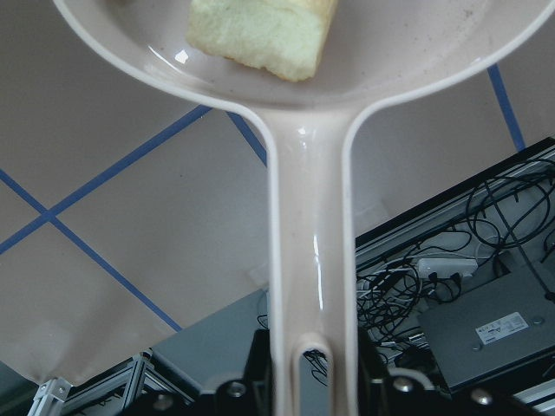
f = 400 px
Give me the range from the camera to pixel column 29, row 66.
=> About 0.38 m from the camera.
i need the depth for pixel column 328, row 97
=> I'd say 0.18 m.
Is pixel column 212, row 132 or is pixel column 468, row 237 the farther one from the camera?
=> Pixel column 468, row 237 is further.
